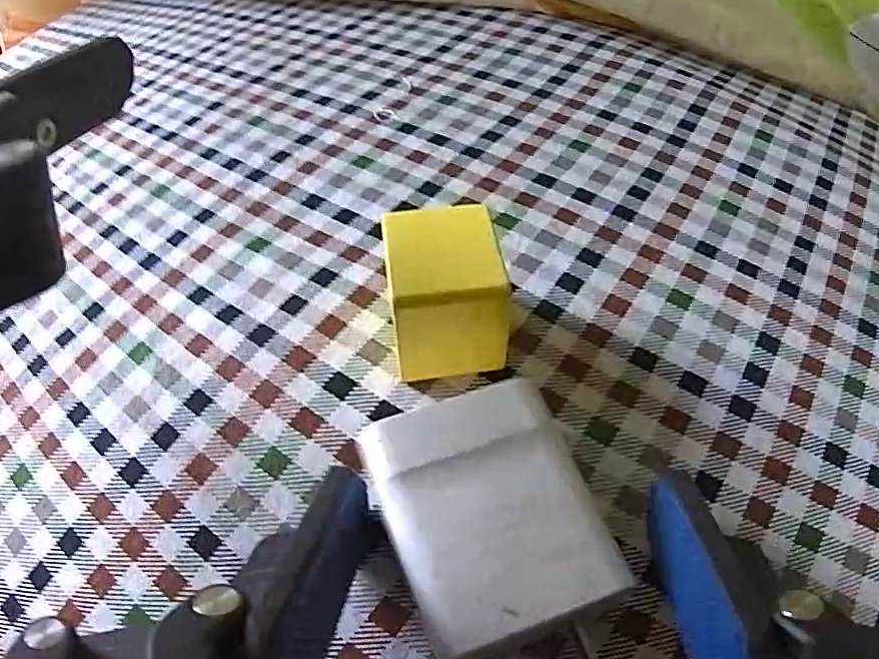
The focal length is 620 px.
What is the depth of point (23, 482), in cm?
11.9
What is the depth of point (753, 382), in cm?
14.8
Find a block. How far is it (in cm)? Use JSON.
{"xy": [445, 263], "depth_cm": 12.7}
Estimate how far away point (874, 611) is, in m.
0.109
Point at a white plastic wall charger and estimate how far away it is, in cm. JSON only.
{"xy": [506, 549], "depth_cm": 9.9}
